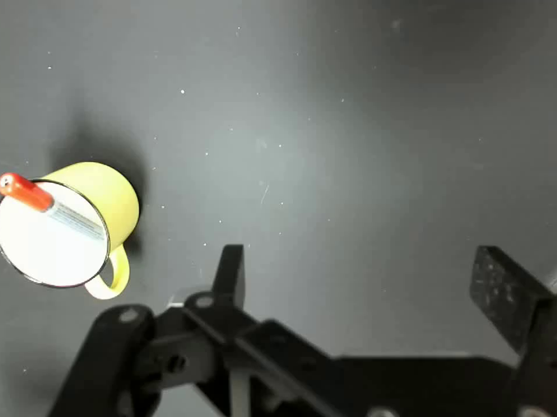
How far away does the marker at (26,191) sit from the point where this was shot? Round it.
32 centimetres
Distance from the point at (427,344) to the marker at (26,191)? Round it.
41 centimetres
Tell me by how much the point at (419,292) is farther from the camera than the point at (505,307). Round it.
31 centimetres
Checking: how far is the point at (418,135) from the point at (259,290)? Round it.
22 centimetres
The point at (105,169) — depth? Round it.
40 centimetres
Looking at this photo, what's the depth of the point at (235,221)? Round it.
43 centimetres
